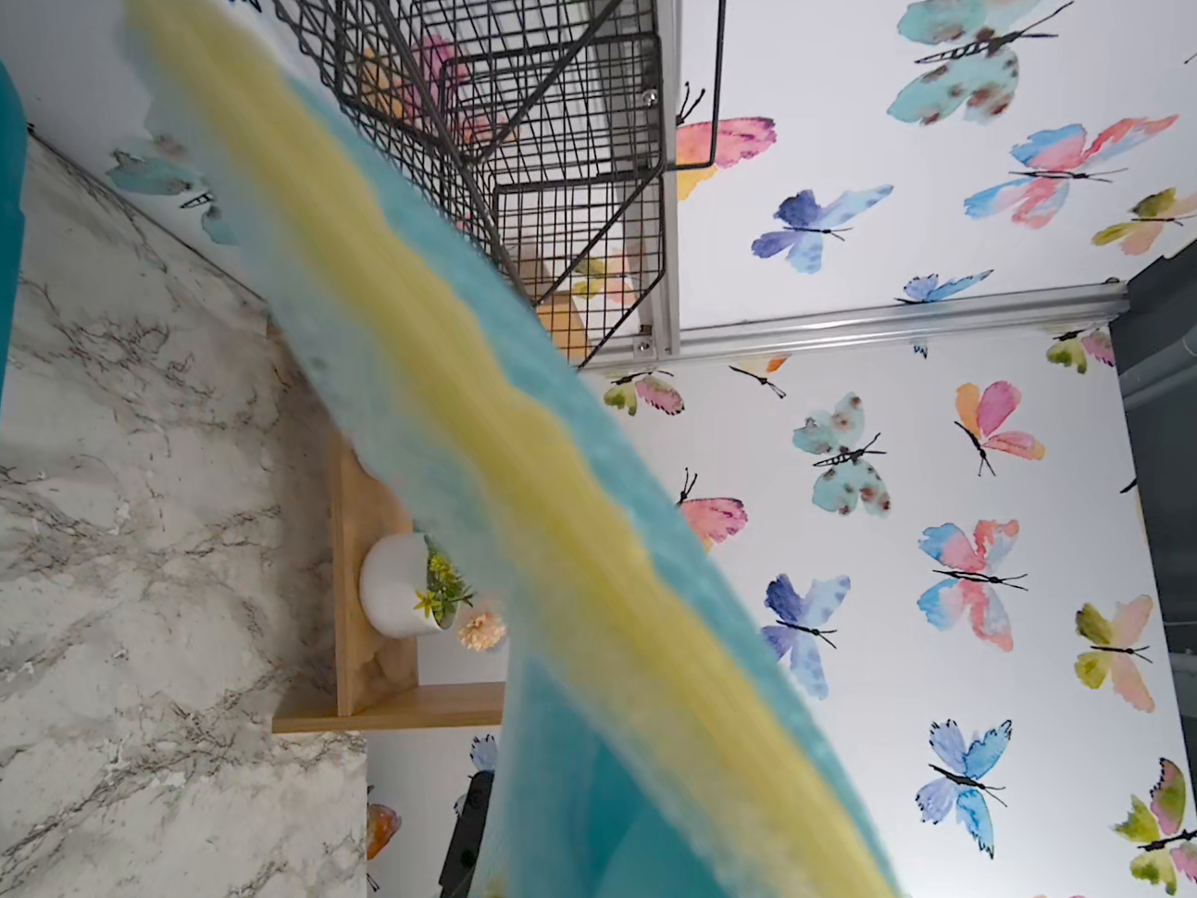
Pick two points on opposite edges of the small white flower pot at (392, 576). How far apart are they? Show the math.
Physical span ≈ 9.3 cm
Opposite edges: (387, 536), (404, 637)
Span in the image = √((404 - 387)² + (637 - 536)²) = 102 px
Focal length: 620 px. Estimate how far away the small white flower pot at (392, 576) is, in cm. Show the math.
Distance = focal length × physical span / span in the image = 620 × 9.3 / 102 = 56.5 cm
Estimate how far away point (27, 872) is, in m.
0.360
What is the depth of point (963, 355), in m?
0.791
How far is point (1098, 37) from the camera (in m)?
0.429
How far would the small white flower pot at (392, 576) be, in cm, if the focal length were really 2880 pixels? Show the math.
Distance = focal length × physical span / span in the image = 2880 × 9.3 / 102 = 262.6 cm
